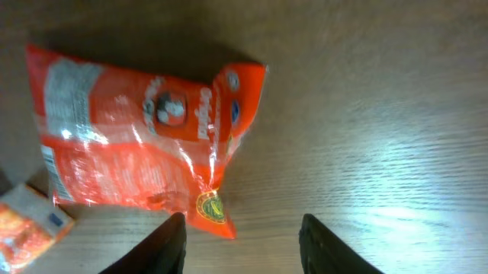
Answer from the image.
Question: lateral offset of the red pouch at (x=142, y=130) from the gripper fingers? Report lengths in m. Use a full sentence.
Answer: The horizontal offset in the image from the tool tip to the red pouch at (x=142, y=130) is 0.052 metres to the left.

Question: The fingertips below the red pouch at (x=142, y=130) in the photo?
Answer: Yes.

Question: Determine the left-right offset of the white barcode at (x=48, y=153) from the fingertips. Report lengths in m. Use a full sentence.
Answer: The lateral move that lines the hand up with the white barcode at (x=48, y=153) is 0.118 metres to the left.

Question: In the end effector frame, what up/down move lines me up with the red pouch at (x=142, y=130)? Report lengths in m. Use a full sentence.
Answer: The up/down offset of the red pouch at (x=142, y=130) from the tool axis, in the gripper's own frame, is 0.020 metres up.

